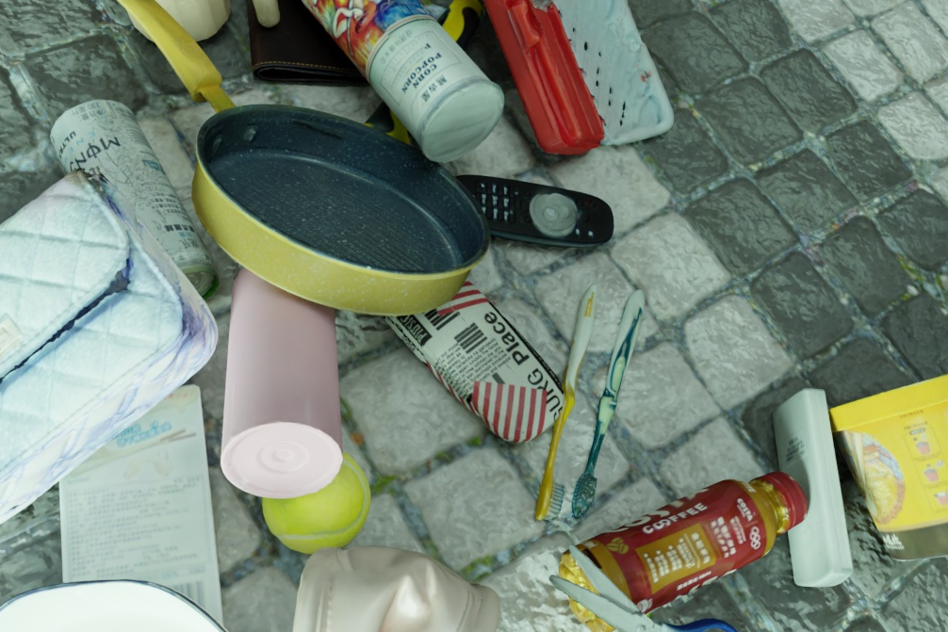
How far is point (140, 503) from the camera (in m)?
0.505
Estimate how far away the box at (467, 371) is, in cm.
61.0
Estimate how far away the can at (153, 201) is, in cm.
58.1
